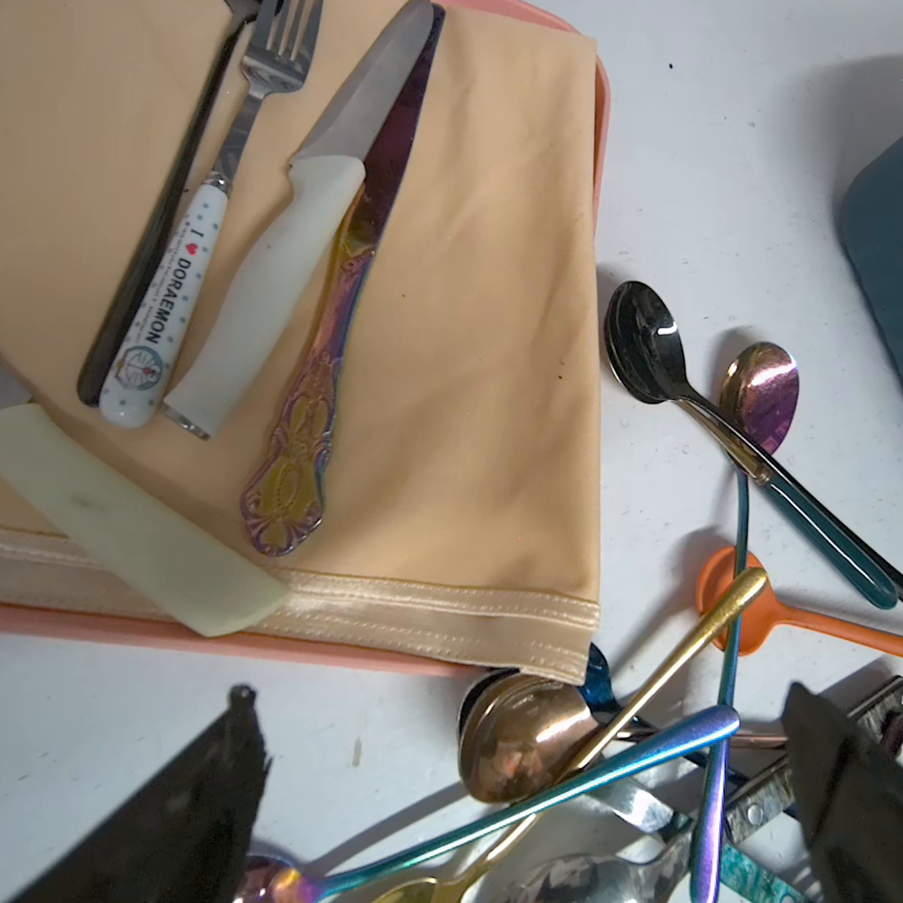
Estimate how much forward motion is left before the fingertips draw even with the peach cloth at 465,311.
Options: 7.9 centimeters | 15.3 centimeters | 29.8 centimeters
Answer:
15.3 centimeters
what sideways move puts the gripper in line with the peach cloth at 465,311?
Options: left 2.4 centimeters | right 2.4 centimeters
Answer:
left 2.4 centimeters
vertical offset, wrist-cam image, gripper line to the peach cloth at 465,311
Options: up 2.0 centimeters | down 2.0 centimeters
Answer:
up 2.0 centimeters
